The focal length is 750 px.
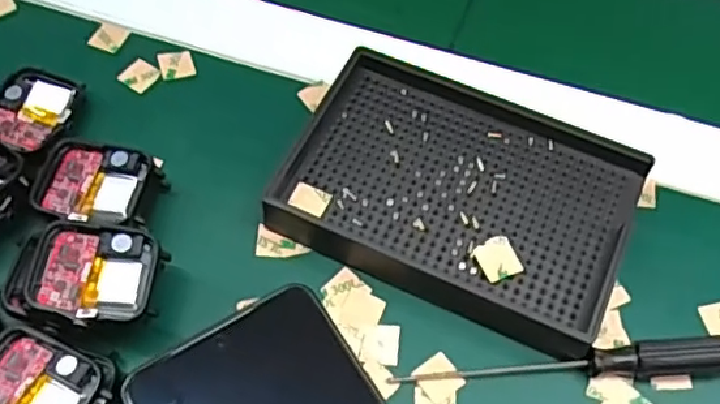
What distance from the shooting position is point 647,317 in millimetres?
295

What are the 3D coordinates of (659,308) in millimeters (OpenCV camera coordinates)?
(119, 42, 297)

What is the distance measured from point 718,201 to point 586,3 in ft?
0.767

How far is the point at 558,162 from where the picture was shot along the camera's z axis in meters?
0.316

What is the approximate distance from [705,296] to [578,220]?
59mm

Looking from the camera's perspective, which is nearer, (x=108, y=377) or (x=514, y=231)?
(x=108, y=377)

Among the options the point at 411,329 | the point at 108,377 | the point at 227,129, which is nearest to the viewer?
the point at 108,377

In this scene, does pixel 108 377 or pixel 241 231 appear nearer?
pixel 108 377

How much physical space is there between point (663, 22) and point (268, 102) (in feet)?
0.982

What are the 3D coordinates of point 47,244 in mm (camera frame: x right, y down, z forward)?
(-115, 16, 275)

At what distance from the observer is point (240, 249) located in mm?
306

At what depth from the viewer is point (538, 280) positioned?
28.9 centimetres

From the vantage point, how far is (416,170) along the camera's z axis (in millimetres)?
313

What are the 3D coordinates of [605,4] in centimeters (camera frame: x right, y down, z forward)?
(16.9, -13.6, 51.3)

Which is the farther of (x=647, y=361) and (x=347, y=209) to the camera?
(x=347, y=209)

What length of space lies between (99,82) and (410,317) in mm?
180

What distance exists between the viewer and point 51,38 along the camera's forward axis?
14.29 inches

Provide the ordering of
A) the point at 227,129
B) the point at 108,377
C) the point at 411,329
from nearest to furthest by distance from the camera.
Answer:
1. the point at 108,377
2. the point at 411,329
3. the point at 227,129

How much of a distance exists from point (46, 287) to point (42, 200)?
46 millimetres

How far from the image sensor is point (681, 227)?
316 mm

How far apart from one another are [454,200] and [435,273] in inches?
1.35

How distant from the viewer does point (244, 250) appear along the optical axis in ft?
1.006

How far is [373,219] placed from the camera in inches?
11.81
